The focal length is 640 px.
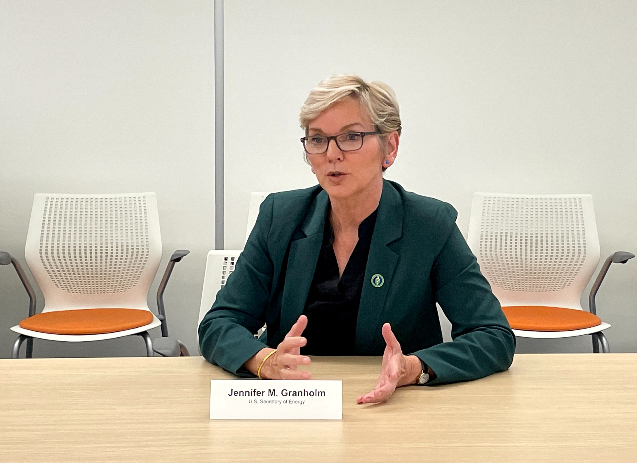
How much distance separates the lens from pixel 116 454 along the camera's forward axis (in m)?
1.04

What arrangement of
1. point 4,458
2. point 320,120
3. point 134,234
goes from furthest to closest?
point 134,234
point 320,120
point 4,458

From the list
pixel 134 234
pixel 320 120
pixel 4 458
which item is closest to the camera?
pixel 4 458

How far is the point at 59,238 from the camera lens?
11.8 ft

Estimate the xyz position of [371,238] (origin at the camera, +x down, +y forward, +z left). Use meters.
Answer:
(0.02, 1.78, -0.15)

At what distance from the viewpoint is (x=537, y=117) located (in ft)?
12.7

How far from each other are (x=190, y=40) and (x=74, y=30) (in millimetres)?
688

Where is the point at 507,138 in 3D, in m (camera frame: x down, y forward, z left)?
(-0.56, 3.89, -1.15)

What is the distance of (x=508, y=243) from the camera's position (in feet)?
11.6

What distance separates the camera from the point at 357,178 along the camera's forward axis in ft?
5.52

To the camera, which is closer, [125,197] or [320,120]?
[320,120]

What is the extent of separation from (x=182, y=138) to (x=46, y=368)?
2538 millimetres

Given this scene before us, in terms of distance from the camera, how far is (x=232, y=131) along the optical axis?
3.85m

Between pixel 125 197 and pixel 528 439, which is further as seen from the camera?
pixel 125 197

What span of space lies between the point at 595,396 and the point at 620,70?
3.10m

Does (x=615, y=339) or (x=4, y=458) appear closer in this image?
(x=4, y=458)

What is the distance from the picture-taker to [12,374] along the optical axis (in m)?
1.47

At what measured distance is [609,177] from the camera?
3.92 m

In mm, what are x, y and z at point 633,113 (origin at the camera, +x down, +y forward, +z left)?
(-719, 3881, -1910)

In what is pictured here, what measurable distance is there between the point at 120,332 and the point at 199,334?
4.84 feet

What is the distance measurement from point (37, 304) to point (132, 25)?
5.87 feet

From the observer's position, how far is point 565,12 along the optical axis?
12.5 feet

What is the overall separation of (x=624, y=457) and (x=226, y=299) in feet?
3.37
